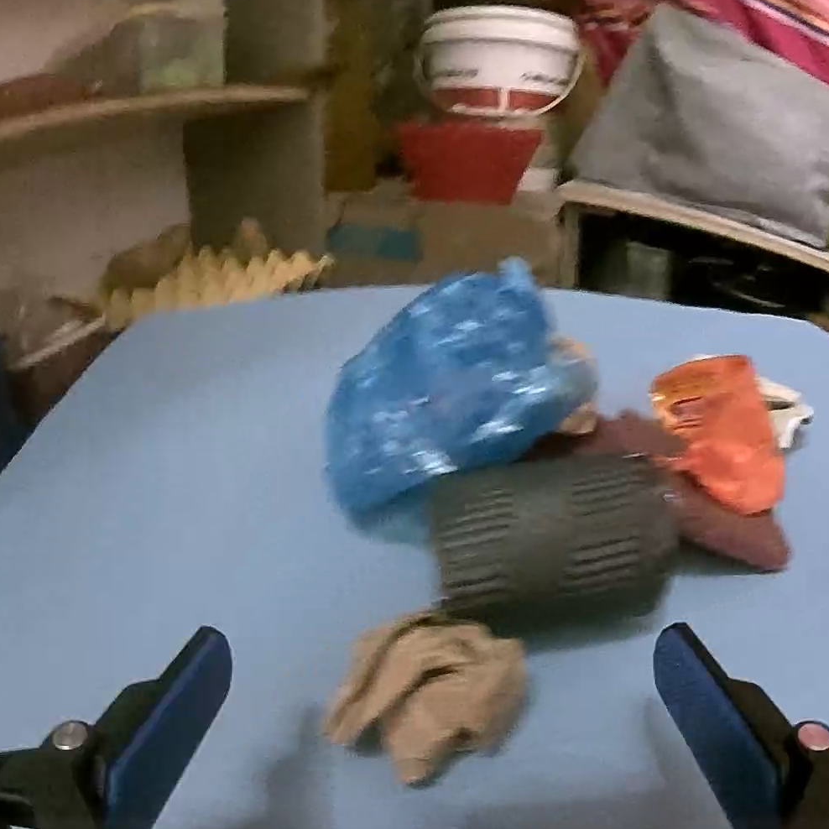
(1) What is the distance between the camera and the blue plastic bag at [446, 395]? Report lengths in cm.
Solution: 16.1 cm
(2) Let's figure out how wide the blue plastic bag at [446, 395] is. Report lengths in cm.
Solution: 6.0 cm
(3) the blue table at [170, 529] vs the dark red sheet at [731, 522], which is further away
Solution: the blue table
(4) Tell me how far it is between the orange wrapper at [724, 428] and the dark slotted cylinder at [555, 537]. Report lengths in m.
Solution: 0.094 m
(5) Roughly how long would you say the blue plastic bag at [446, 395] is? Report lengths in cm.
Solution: 10.1 cm
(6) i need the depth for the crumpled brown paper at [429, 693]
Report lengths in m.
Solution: 0.124 m
